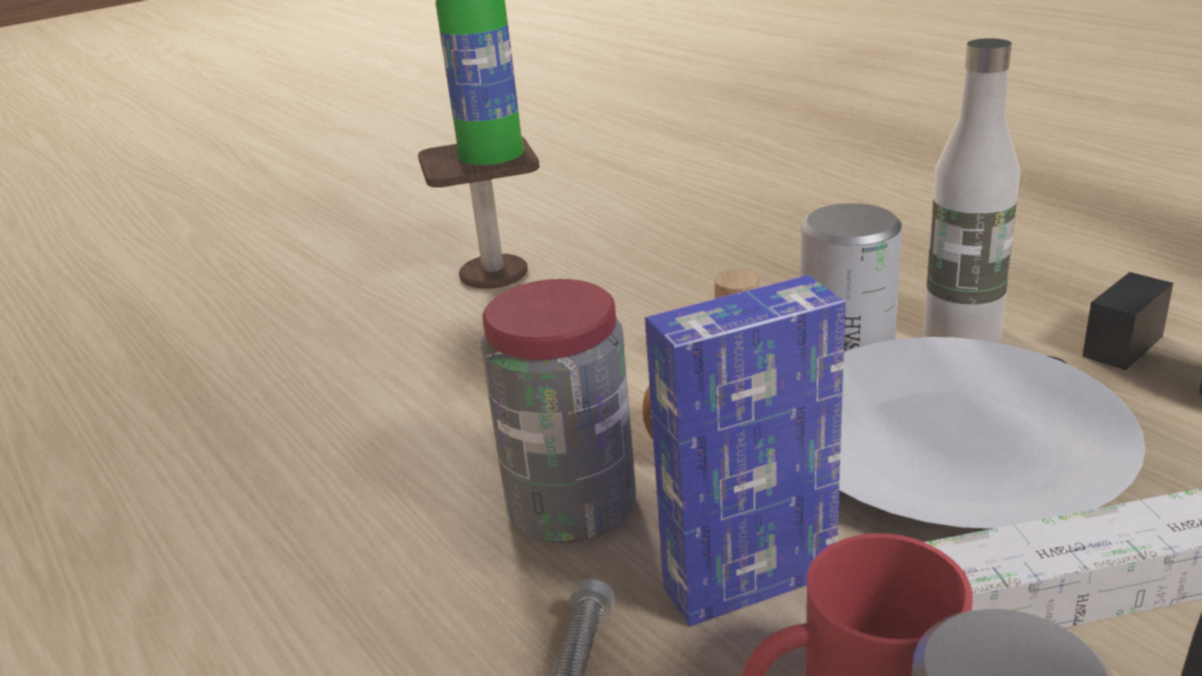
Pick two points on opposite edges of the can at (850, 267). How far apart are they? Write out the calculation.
Actual span ≈ 11.2 cm
Opposite edges: (849, 349), (852, 203)
Span in pixels = sqrt((852 - 849)^2 + (349 - 203)^2) = 146 px
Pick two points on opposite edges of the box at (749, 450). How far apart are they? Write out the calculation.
Actual span ≈ 10.1 cm
Opposite edges: (655, 457), (840, 444)
Span in pixels = sqrt((840 - 655)^2 + (457 - 444)^2) = 185 px
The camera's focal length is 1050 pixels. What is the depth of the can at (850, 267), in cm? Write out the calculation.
Depth = focal length * actual span / span in pixels = 1050 * 11.2 / 146 = 80.5 cm
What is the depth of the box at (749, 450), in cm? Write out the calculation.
Depth = focal length * actual span / span in pixels = 1050 * 10.1 / 185 = 57.3 cm
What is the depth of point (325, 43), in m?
2.00
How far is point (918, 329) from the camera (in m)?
0.86
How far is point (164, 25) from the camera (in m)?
2.30
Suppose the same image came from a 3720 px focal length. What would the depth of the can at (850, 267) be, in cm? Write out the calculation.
Depth = focal length * actual span / span in pixels = 3720 * 11.2 / 146 = 285.4 cm
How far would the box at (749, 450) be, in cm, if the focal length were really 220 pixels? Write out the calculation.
Depth = focal length * actual span / span in pixels = 220 * 10.1 / 185 = 12.0 cm
